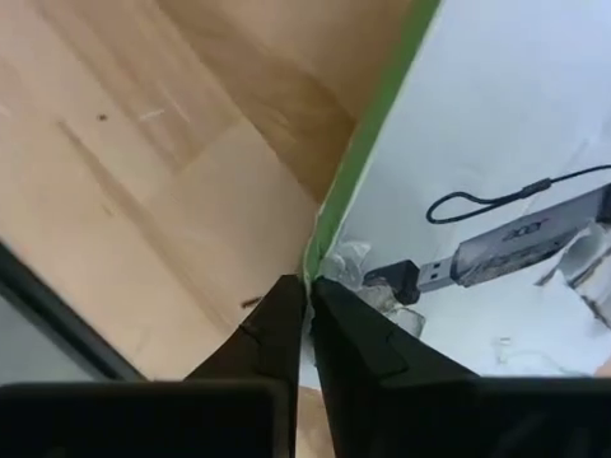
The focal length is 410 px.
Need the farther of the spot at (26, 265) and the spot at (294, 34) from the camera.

The spot at (26, 265).

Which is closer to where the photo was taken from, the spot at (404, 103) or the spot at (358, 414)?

The spot at (358, 414).

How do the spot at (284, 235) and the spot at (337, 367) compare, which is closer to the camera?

The spot at (337, 367).

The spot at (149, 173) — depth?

11.9 cm.

